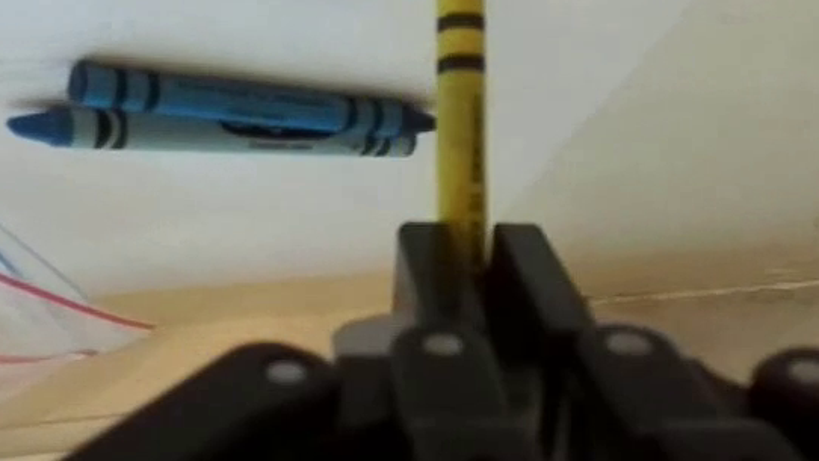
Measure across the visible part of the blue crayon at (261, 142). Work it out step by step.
True size: about 9.0 cm
Endpoints: (8, 122), (408, 154)
Apparent size = sqrt((408 - 8)^2 + (154 - 122)^2) = 401 px
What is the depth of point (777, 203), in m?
0.359
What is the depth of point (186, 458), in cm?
10.4
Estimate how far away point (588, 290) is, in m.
0.429
